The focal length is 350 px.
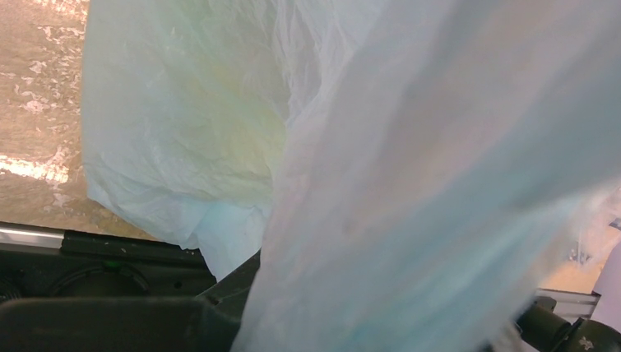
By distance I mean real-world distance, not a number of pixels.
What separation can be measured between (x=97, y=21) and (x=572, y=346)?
0.648 meters

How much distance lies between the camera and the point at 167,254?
10.89 inches

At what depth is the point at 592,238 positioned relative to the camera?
613 millimetres

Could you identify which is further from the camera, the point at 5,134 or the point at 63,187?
the point at 63,187

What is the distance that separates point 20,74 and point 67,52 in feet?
0.093

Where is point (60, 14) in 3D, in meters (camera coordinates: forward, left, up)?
(0.207, 0.148, 0.095)

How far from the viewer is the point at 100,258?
9.82 inches

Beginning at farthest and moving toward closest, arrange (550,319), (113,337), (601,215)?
(601,215), (550,319), (113,337)

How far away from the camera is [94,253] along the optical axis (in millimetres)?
249

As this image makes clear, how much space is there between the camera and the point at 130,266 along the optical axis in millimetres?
258

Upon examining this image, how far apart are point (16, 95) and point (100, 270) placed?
122mm

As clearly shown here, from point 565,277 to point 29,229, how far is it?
782mm

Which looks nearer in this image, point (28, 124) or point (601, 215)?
point (28, 124)

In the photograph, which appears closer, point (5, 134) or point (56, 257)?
point (5, 134)

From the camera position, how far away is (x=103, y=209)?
24.7cm

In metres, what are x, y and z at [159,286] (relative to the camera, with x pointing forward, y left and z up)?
(0.275, 0.117, -0.086)

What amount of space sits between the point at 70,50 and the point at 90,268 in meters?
0.143

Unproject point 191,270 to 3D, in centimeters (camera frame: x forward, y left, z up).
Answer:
(28.7, 9.7, -7.6)

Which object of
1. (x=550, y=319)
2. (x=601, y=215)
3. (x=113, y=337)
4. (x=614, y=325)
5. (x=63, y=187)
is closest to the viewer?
(x=113, y=337)

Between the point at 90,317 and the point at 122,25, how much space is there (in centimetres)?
23.0

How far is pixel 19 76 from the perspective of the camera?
20.6cm

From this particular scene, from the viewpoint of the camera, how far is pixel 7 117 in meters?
0.209

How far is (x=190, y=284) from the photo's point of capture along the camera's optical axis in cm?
28.7
